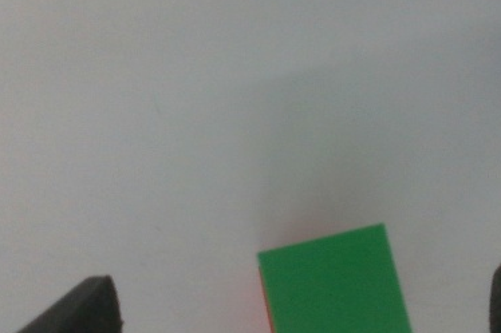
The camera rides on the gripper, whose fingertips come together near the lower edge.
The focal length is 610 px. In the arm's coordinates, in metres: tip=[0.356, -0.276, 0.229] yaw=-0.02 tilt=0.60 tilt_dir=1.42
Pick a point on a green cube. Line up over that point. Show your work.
Green cube: at (335, 302)
Where the gripper would land: (285, 314)
Offset right in the picture: about 0.018 m
Offset up in the picture: about 0.003 m
Picture right, in the arm's axes = (cos(yaw), sin(yaw)) = (cos(-0.02), sin(-0.02)) = (1.000, -0.020)
Picture up, in the arm's axes = (-sin(yaw), cos(yaw)) = (0.020, 1.000)
Move = offset right * picture right + offset up * picture up = 0.018 * (1.000, -0.020) + 0.003 * (0.020, 1.000) = (0.018, 0.003) m
New position = tip + move = (0.356, -0.276) + (0.018, 0.003) = (0.374, -0.273) m
Distance to move = sqrt(0.018^2 + 0.003^2) = 0.018 m
Lined up before the move (within 0.02 m)? 0.018 < 0.02, so yes
